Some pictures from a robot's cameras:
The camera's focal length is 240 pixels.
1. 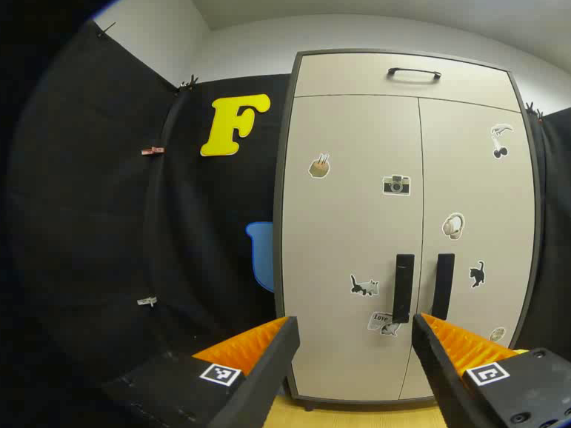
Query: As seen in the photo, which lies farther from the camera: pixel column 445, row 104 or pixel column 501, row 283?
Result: Pixel column 445, row 104.
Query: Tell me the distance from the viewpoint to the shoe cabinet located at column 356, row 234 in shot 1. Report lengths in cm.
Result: 39.5 cm.
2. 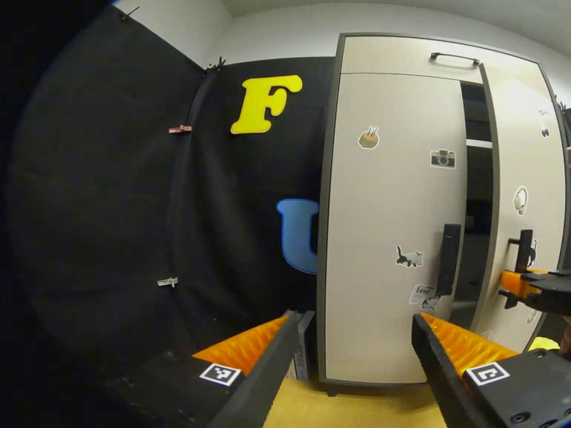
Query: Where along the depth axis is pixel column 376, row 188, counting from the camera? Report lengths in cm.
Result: 39.1 cm.
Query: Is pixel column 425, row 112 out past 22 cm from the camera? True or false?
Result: True.
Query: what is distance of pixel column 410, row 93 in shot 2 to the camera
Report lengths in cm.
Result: 36.2 cm.
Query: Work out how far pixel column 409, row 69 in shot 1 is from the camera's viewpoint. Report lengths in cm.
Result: 36.9 cm.
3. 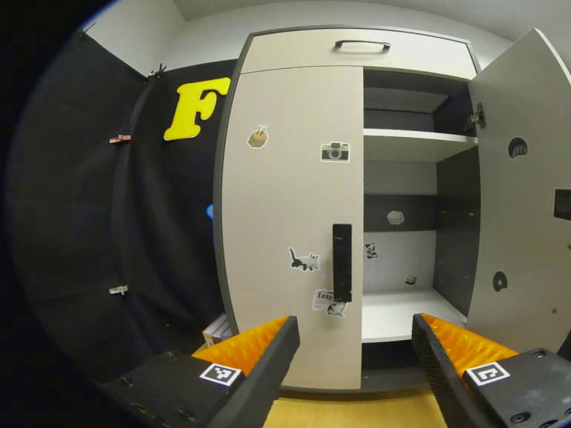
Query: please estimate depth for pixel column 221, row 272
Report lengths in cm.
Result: 43.5 cm.
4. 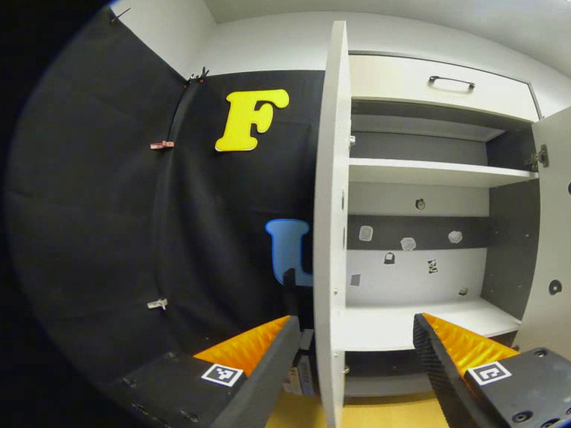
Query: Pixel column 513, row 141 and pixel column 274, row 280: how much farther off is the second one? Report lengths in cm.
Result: 48.4 cm.
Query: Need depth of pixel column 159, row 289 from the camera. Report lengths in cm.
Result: 86.4 cm.
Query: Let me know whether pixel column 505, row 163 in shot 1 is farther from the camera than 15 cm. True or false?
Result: True.
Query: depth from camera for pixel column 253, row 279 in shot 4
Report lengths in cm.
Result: 89.4 cm.
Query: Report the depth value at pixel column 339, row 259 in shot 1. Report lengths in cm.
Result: 40.3 cm.
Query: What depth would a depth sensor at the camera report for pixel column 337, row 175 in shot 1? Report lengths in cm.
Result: 40.9 cm.
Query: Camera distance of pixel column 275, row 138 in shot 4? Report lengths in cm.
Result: 87.2 cm.
